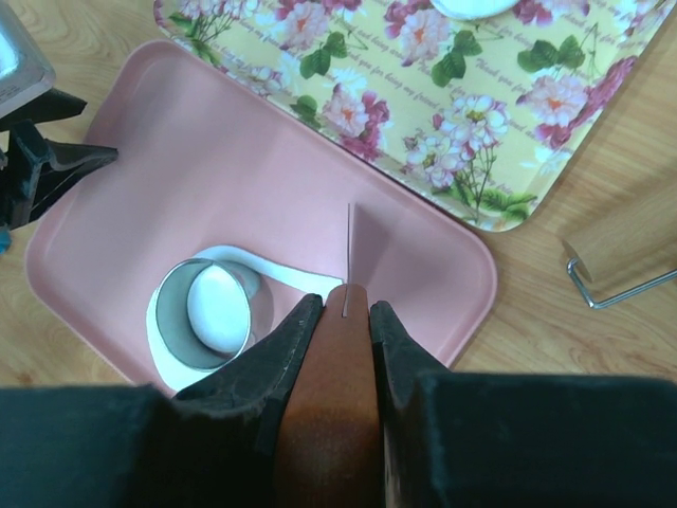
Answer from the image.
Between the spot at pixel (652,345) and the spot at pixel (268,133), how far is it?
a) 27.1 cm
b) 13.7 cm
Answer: a)
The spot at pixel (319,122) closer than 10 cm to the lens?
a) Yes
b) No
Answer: b)
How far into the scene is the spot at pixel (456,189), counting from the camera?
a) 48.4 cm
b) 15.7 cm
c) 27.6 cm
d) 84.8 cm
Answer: c)
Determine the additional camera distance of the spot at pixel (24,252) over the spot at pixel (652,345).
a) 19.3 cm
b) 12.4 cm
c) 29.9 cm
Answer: b)
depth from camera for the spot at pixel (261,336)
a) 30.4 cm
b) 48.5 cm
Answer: a)
